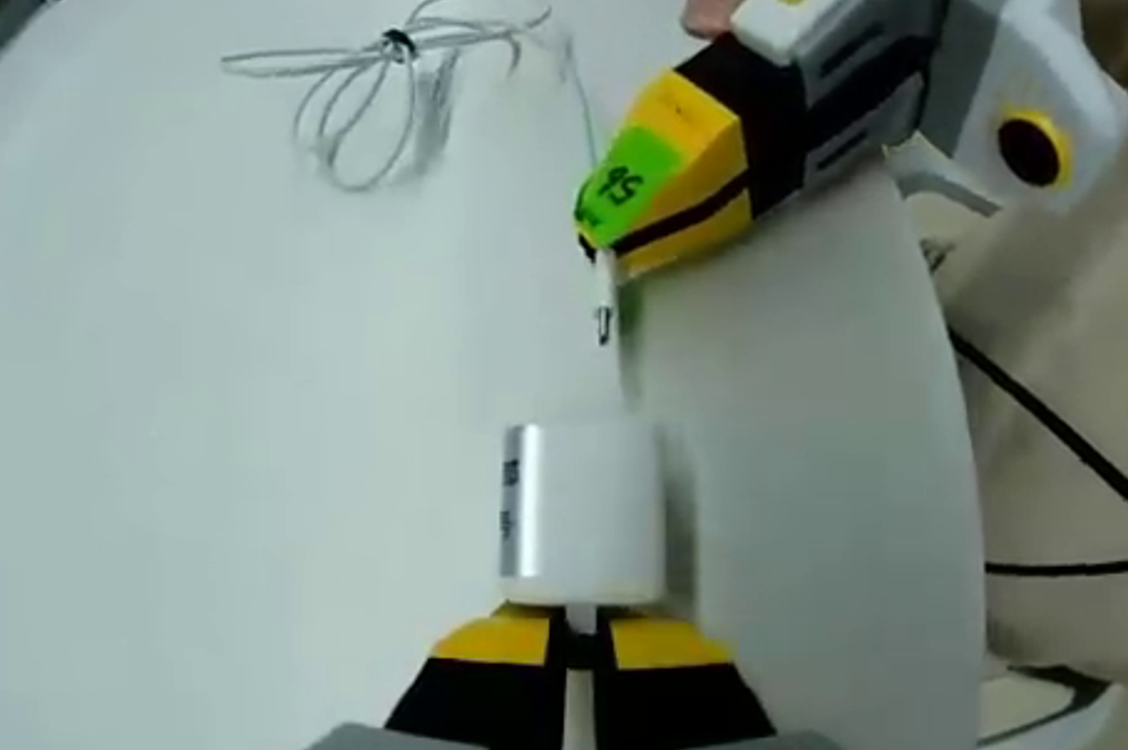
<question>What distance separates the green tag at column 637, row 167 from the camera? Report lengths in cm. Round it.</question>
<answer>12 cm</answer>
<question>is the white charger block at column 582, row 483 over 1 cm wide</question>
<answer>yes</answer>
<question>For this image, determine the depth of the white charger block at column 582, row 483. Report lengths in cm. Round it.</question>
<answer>10 cm</answer>
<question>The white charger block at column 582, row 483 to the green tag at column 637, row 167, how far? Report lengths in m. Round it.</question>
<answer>0.08 m</answer>
